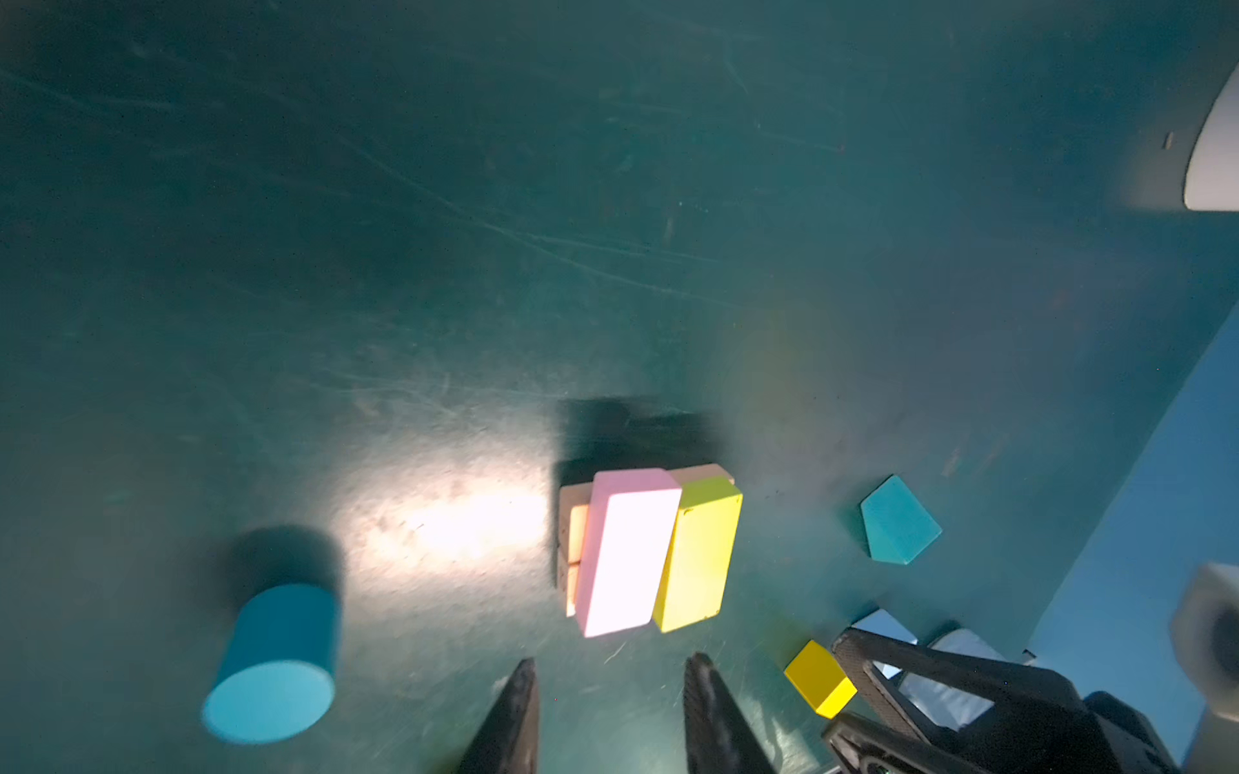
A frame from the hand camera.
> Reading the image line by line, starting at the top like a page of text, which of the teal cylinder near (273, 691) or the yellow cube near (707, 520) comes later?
The teal cylinder.
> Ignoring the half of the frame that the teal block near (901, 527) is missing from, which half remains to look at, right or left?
Right.
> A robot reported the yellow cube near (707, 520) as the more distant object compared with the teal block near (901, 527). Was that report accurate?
No.
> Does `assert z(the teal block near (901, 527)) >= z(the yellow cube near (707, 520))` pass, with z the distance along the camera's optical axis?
Yes.
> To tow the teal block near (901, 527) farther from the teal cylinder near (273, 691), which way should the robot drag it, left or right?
Right.
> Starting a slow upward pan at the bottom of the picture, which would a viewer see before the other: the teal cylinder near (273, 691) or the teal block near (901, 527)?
The teal cylinder.
